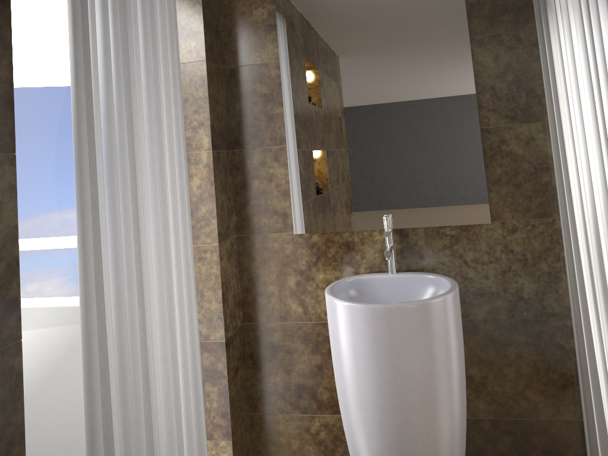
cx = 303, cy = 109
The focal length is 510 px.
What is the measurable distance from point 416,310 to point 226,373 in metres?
0.81

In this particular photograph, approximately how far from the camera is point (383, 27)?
208 cm

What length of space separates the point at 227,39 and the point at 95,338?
1378 millimetres

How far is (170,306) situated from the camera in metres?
1.46

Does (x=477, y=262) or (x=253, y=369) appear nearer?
(x=477, y=262)

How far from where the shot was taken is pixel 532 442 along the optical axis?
6.10ft

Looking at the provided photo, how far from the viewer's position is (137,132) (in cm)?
138

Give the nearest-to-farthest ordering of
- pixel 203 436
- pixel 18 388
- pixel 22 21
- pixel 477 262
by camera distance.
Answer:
pixel 18 388, pixel 203 436, pixel 477 262, pixel 22 21

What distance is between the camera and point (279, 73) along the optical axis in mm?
2164

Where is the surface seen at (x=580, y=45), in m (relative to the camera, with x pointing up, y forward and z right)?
(0.24, 1.88, 1.02)

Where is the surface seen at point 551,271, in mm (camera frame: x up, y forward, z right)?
(-592, 1885, 911)

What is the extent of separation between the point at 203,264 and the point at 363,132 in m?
0.81

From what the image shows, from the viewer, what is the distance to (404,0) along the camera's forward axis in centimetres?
207

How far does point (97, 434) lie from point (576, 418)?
65.0 inches

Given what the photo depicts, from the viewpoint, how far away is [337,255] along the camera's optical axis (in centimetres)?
206

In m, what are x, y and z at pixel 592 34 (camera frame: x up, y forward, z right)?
(0.28, 1.88, 1.06)

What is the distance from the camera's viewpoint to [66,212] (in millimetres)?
1996

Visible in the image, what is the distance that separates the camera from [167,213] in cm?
152

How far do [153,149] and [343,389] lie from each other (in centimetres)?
99

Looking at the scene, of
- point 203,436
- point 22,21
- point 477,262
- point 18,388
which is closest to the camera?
point 18,388

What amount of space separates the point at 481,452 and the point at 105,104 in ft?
5.99

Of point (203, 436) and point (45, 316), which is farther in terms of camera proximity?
point (45, 316)

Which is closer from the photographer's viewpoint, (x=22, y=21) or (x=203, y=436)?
(x=203, y=436)
